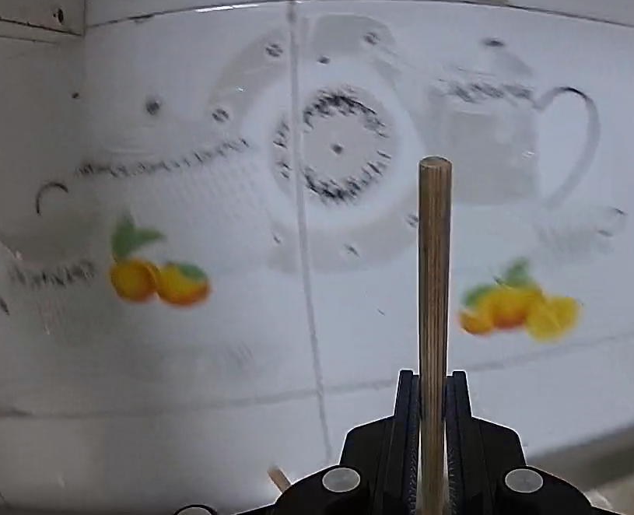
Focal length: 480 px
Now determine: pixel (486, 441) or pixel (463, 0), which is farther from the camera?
pixel (463, 0)
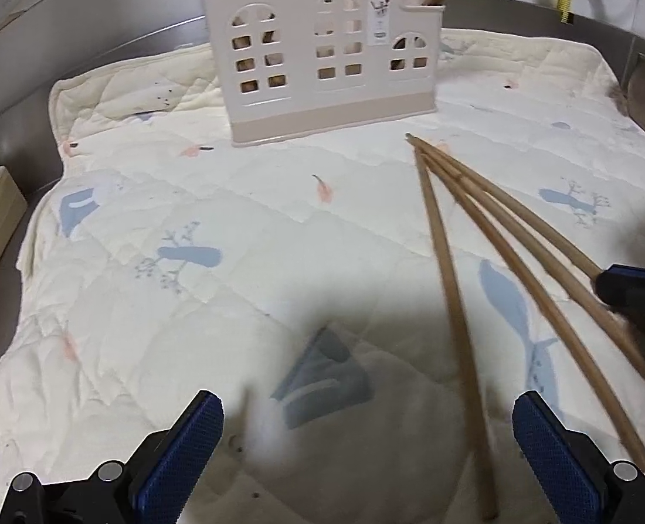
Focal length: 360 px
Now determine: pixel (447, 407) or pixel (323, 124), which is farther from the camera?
pixel (323, 124)
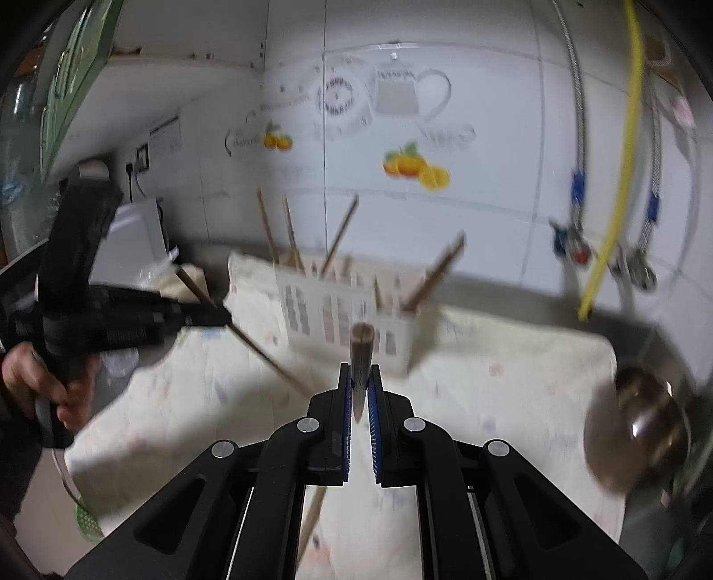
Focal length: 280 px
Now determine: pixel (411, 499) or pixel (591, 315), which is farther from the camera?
pixel (591, 315)
